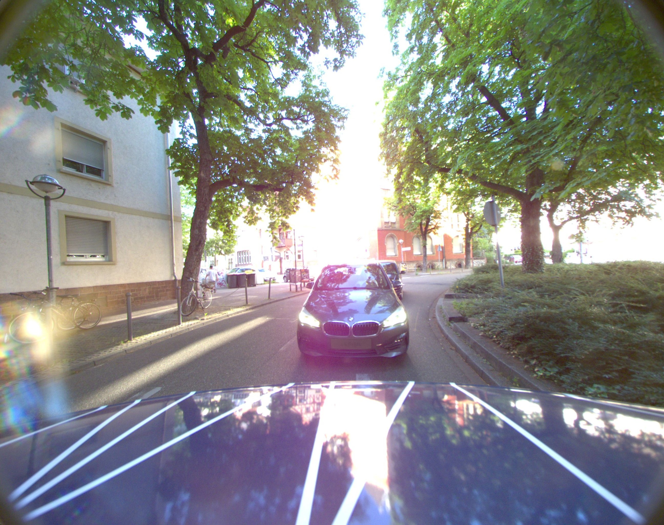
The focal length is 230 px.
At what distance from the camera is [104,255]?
878cm

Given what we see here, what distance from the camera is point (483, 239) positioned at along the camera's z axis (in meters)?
42.1

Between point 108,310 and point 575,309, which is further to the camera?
point 108,310

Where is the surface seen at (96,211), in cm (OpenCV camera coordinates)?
(-857, -194, 844)

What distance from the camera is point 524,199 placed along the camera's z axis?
32.9 ft

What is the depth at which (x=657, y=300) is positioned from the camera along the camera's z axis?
9.76 feet

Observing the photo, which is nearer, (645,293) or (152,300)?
(645,293)

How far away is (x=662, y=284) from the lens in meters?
3.42

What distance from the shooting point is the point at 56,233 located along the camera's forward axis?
742 centimetres

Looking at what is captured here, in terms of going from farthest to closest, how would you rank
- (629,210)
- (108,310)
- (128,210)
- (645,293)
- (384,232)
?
(384,232)
(629,210)
(128,210)
(108,310)
(645,293)

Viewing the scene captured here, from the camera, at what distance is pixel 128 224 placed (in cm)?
943

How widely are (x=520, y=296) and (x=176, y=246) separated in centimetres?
1320

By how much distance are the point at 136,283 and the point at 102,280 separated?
1.13 m

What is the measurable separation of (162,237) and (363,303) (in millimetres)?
10892

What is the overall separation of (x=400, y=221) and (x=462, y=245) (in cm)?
1056

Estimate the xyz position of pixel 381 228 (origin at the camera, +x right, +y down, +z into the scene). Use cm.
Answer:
(550, -421, 2687)

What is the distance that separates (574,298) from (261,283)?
19792 mm

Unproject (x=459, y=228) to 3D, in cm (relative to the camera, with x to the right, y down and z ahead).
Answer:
(1718, -505, 3185)

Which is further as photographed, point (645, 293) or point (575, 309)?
point (645, 293)

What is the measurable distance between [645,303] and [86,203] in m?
13.9

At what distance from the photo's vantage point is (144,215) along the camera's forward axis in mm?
9992

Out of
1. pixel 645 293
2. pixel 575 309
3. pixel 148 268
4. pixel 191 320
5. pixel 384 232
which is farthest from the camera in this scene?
pixel 384 232

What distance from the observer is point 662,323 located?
8.67ft
